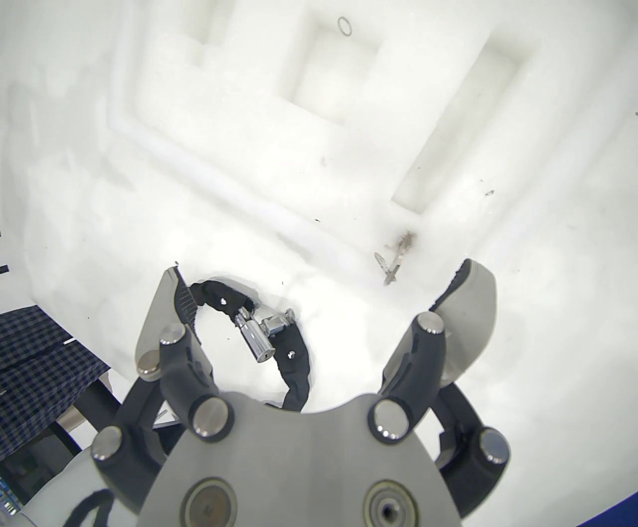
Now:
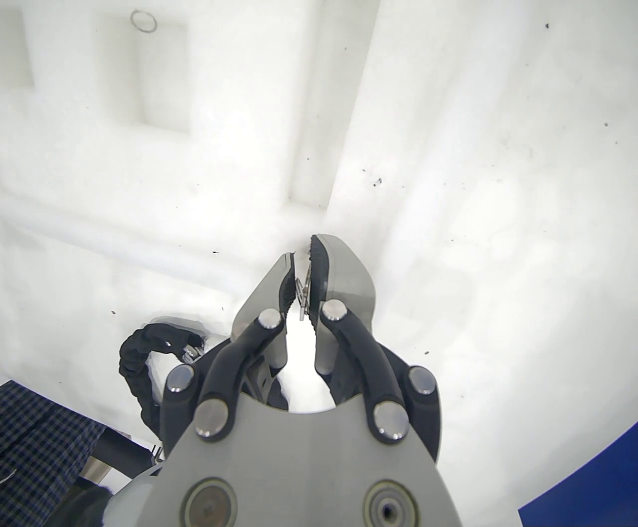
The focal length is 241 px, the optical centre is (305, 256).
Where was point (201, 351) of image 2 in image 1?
[252, 316]
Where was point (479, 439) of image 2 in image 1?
hidden
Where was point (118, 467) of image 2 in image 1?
[92, 421]
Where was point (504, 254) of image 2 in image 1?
[560, 295]
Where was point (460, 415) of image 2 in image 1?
hidden
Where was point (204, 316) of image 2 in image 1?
[261, 286]
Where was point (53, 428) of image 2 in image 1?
[51, 363]
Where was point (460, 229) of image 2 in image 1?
[527, 262]
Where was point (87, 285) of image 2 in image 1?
[161, 231]
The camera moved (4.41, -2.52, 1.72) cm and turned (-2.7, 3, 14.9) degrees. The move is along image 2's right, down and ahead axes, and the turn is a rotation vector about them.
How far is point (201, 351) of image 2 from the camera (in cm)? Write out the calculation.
Same point in image 1: (252, 316)
Lens distortion: small
Corrected for the turn = (252, 316) rotated by (2.7, -3, -14.9) degrees = (255, 318)
Shift in x = 255 − 201 = 54 px
Pixels from centre = 255 − 305 = -50 px
Depth = (focal length × move right − pixels from centre × move ahead) / shift = (241 × 4.41 − (-50) × 1.72) / 54 = (1062.81 − (-86)) / 54 = 1148.81 / 54 = 21.3 cm
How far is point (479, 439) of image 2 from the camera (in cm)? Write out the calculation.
Same point in image 1: hidden, so can't triangulate
Estimated depth ≈ 22.2 cm
